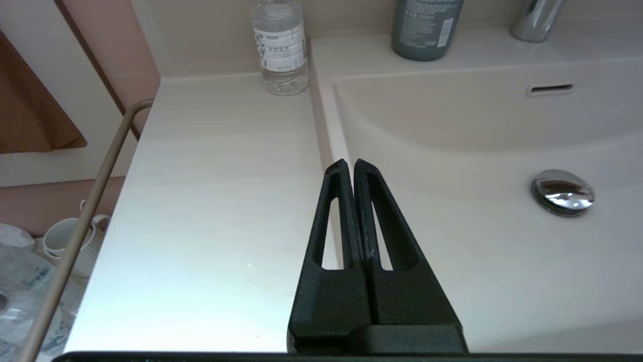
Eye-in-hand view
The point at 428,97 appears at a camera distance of 41 cm.
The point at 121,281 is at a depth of 29 cm.
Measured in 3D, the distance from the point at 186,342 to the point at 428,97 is 38 cm.
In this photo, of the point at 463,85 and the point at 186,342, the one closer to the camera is the point at 186,342.
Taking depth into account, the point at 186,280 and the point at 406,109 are 32 cm apart.
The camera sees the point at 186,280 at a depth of 29 cm.
